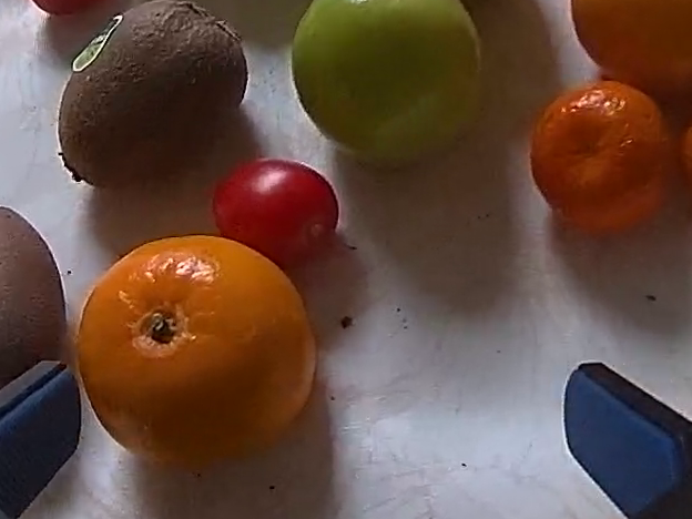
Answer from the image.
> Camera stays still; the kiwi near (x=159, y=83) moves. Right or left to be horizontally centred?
right
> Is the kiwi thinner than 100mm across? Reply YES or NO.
YES
